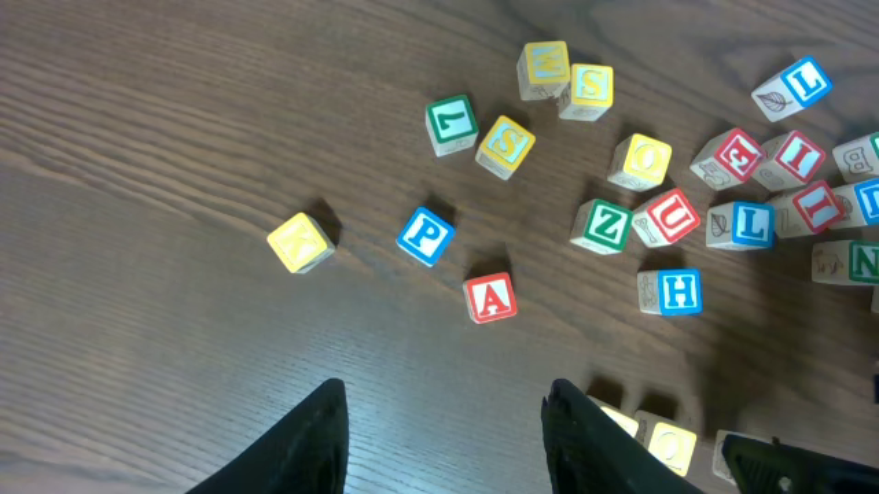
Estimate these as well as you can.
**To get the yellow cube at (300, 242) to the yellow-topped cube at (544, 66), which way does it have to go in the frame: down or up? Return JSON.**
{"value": "up"}

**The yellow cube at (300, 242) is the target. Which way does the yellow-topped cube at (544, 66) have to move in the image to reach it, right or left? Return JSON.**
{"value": "left"}

